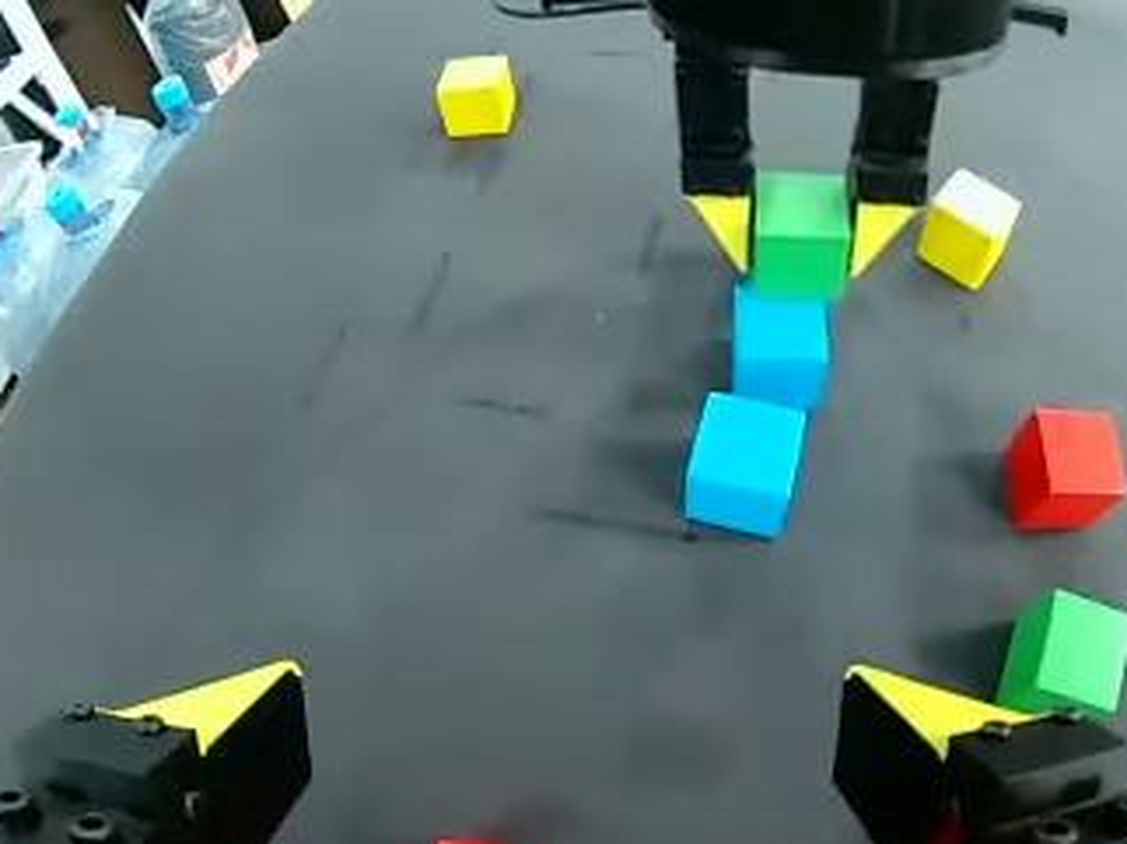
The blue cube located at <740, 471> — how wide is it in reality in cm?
3.1cm
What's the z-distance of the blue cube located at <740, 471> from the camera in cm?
20.3cm
